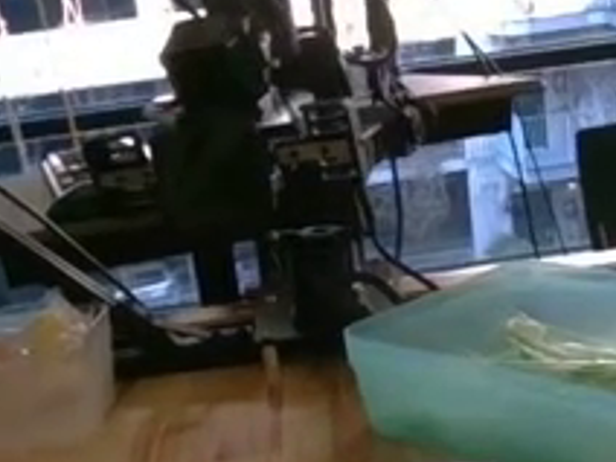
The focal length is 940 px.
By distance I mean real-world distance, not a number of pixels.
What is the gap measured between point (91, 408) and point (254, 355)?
0.15 m

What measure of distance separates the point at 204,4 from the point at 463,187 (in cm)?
309.9

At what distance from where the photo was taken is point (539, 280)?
2.250ft

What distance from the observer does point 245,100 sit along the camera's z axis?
2.009 ft

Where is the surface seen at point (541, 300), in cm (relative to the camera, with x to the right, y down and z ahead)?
(17.3, 5.2, 68.2)

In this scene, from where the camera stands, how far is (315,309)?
2.490ft

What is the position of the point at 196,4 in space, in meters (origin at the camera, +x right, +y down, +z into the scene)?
(-0.076, -0.156, 0.684)

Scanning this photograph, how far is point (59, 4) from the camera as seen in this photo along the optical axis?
12.010 ft

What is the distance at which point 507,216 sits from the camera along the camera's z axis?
3.69m

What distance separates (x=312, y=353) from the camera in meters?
0.76

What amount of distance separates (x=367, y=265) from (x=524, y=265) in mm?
127

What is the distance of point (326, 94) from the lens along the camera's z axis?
69.4 cm

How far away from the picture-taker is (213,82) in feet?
1.99

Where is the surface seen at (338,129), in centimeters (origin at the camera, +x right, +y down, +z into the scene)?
(2.1, -6.4, 62.2)

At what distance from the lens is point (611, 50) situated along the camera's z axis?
142.31 inches

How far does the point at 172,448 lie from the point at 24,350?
0.12m

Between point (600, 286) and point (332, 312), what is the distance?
215 millimetres
